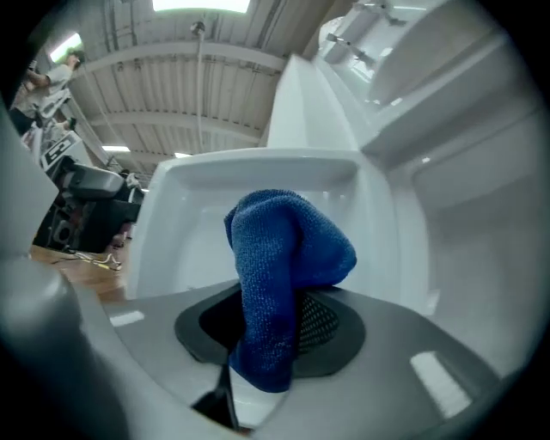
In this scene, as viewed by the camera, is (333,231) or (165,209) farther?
(165,209)

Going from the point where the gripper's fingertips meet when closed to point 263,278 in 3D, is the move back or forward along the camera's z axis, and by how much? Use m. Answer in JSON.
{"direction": "back", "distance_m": 0.034}

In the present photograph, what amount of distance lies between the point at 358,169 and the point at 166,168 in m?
0.26

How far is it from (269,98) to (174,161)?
110.87 inches

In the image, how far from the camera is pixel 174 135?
2.61m

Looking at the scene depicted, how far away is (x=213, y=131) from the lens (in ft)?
8.10

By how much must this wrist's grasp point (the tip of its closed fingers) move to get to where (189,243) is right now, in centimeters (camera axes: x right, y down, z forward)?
(-11.4, -1.1, 6.4)

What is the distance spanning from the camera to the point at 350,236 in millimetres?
125

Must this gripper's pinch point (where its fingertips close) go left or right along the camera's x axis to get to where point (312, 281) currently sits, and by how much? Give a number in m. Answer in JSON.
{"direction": "right", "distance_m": 0.035}

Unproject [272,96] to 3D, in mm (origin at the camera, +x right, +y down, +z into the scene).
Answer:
(13, -2228, 1951)

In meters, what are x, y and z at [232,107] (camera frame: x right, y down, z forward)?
(-0.823, -2.227, 2.191)

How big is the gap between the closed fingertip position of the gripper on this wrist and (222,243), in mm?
89

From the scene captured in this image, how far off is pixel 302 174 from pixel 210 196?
0.450 ft

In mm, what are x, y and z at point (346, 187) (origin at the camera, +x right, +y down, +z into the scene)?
(87, -32, 138)

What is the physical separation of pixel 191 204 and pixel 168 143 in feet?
14.21

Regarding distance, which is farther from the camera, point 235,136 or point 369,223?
point 235,136

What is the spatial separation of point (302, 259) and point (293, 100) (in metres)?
0.79

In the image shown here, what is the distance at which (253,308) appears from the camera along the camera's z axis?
0.07 meters

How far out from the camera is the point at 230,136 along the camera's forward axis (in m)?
2.63

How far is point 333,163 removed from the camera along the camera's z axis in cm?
13.5

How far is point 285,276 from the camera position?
0.254 feet

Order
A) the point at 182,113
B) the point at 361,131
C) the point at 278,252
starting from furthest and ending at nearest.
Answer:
the point at 182,113, the point at 361,131, the point at 278,252

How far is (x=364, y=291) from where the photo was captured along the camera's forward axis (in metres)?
0.10

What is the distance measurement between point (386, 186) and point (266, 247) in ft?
0.43

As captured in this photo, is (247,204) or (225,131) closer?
(247,204)

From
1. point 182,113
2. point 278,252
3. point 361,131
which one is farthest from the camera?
point 182,113

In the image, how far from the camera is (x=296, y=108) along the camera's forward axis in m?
0.48
